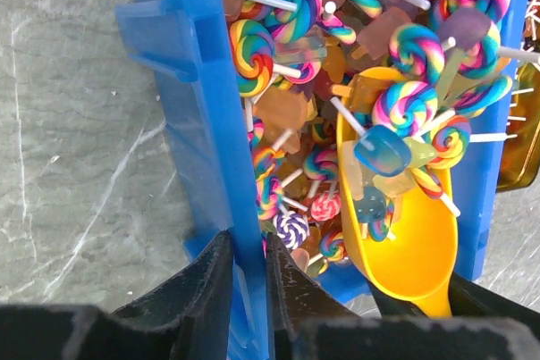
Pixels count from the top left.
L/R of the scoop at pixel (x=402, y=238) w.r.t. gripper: right
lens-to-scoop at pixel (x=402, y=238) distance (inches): 9
